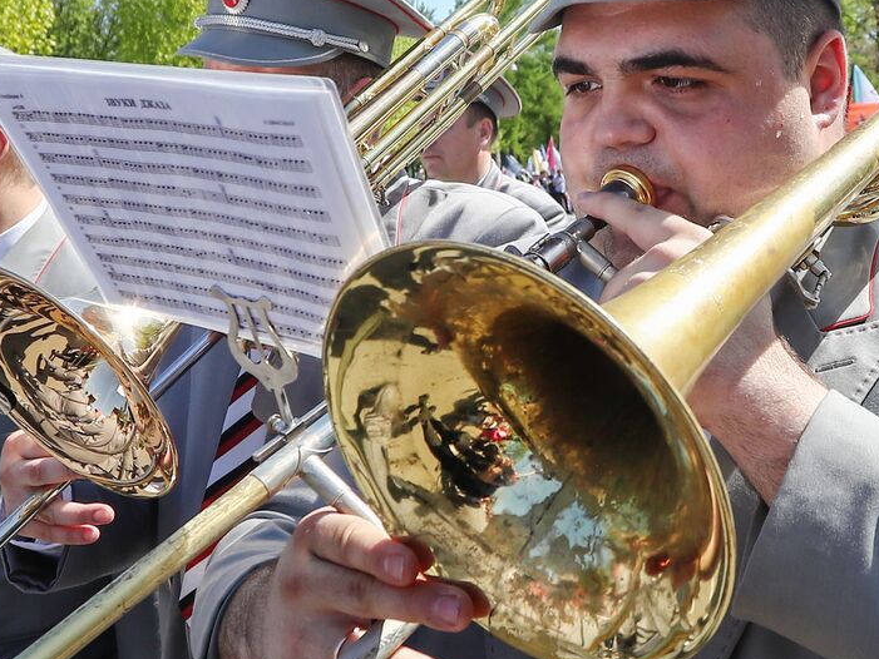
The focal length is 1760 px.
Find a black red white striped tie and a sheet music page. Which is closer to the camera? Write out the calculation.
Black red white striped tie: at (227, 469), depth: about 142.7 cm
Sheet music page: at (193, 184), depth: about 99.2 cm
Depths: 99.2 < 142.7
Answer: sheet music page
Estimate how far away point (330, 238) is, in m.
0.950
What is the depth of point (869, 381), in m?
1.003
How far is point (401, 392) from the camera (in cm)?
91.5
